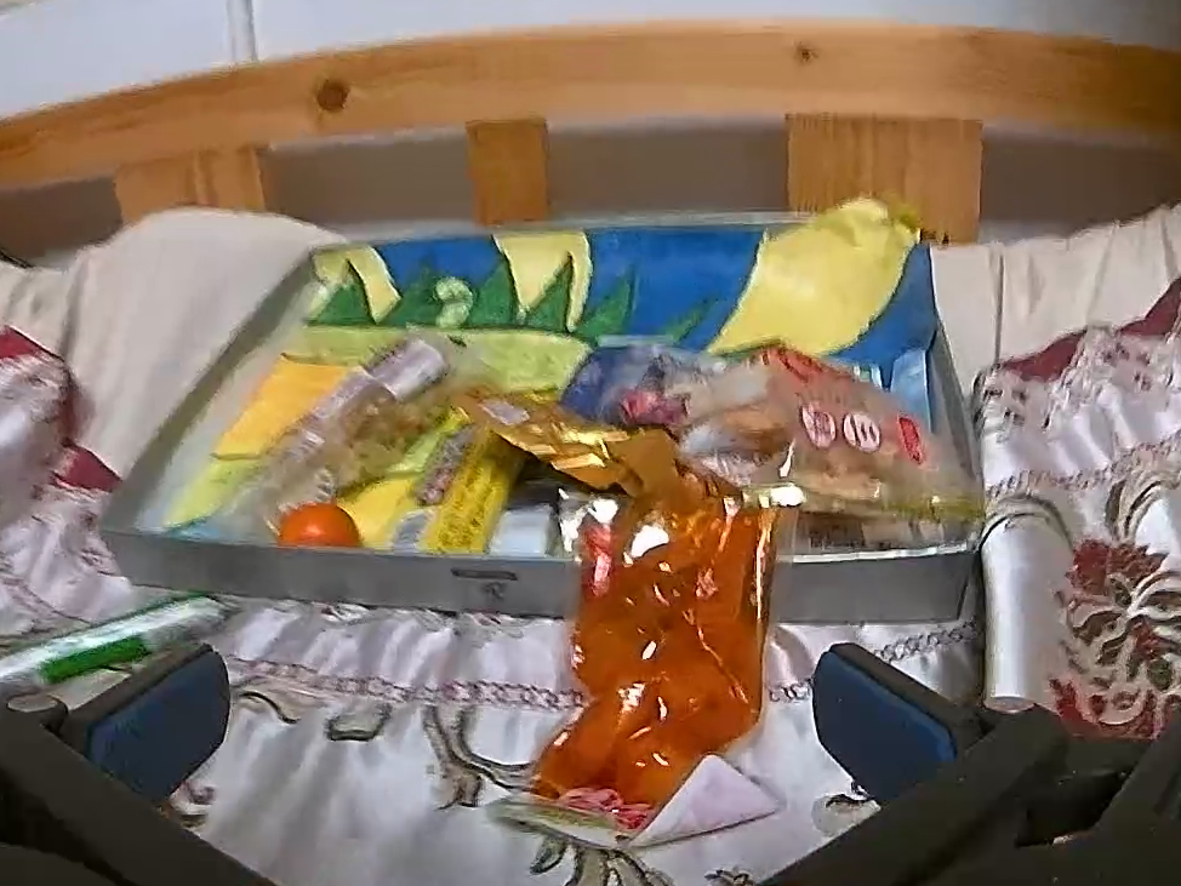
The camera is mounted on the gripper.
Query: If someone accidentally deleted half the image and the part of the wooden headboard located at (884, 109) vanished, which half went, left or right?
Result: right
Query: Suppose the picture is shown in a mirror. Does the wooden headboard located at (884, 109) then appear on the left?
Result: yes
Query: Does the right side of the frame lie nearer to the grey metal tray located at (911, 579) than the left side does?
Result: yes
